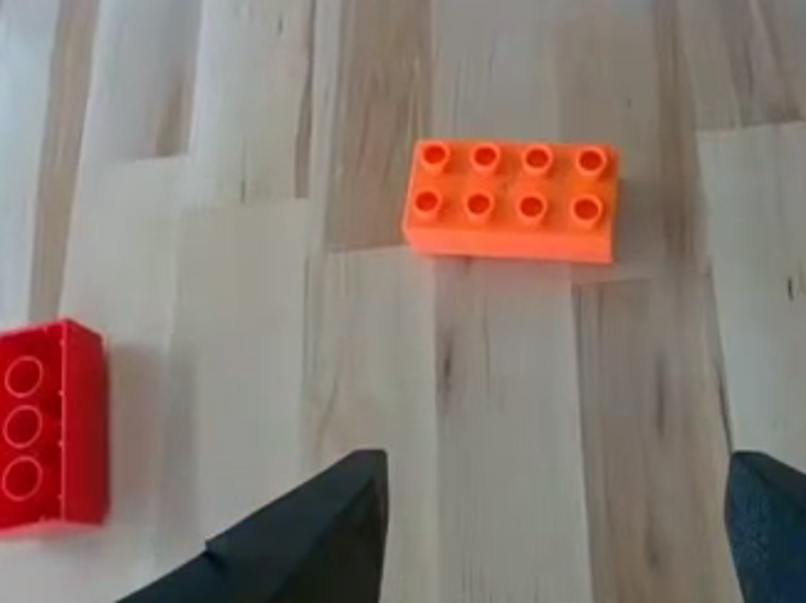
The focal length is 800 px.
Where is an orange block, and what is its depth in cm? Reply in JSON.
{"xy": [510, 198], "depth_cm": 24.3}
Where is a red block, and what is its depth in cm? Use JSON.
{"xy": [38, 423], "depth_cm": 24.9}
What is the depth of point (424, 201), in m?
0.248
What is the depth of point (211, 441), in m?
0.257
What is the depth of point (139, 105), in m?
0.299
